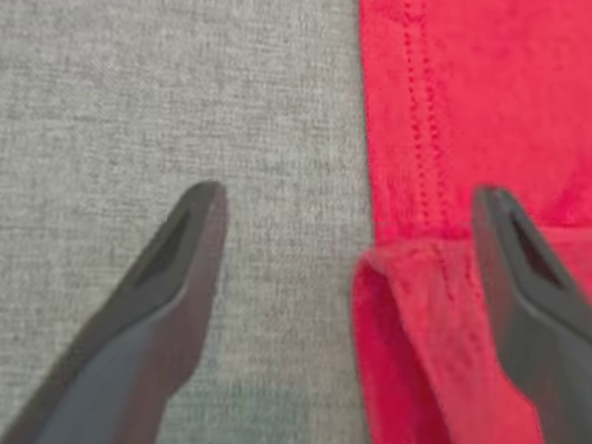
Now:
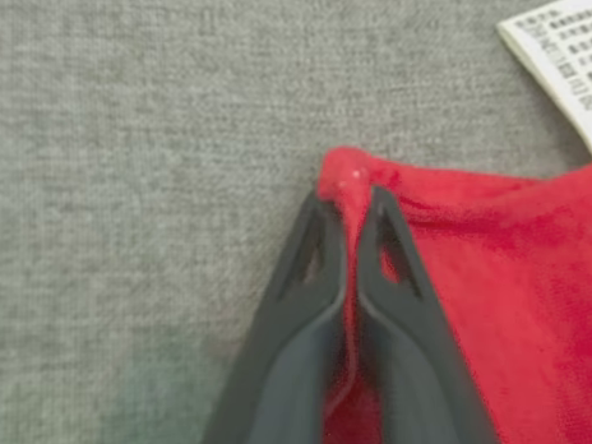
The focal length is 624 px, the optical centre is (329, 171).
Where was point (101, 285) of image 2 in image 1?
out of view
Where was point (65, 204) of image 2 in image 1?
out of view
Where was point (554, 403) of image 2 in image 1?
out of view
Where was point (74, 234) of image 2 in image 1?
out of view
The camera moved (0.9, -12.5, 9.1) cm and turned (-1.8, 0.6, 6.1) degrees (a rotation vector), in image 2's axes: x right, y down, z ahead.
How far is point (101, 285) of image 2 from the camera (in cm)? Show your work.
Same point in image 1: out of view, so can't triangulate
Depth by eye ≈ 8.0 cm
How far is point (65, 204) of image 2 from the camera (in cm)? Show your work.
Same point in image 1: out of view, so can't triangulate
Depth by eye ≈ 8.2 cm
